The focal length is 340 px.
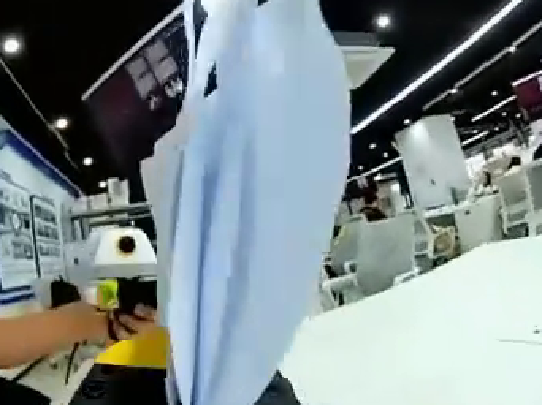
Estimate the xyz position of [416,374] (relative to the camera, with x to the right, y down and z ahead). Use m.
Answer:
(0.187, 0.203, 0.338)

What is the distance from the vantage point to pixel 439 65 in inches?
159.53

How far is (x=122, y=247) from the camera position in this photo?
39.0 cm

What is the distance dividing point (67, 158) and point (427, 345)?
17.656 ft

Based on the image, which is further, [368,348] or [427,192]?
[427,192]

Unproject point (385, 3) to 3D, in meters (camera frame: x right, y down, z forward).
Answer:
(1.378, -2.044, 2.991)

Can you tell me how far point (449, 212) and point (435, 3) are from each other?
2371mm

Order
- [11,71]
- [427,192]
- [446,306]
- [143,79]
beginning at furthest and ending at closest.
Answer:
[427,192] → [11,71] → [143,79] → [446,306]

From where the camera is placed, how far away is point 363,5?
116.82 inches

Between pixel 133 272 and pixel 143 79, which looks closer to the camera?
pixel 133 272

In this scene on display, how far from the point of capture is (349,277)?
7.743 feet

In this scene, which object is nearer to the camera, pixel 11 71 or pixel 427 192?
pixel 11 71

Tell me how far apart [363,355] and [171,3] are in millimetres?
2826

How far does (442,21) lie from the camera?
11.164 ft

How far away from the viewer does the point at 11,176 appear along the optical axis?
2.559 metres

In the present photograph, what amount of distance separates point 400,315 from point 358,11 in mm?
3378

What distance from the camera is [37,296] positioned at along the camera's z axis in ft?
8.093

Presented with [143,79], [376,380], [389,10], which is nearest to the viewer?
[376,380]

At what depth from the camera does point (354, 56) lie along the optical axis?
10.227 feet

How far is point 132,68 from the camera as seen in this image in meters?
0.880

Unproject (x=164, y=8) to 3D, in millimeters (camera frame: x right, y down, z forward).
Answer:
(-826, -1656, 2376)

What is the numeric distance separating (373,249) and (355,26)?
2.509 metres

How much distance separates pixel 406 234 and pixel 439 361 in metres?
1.790
